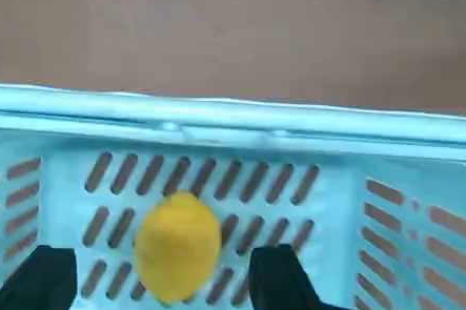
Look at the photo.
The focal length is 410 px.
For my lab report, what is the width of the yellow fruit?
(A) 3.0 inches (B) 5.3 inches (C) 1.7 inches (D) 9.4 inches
A

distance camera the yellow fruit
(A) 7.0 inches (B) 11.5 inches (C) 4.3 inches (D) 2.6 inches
B

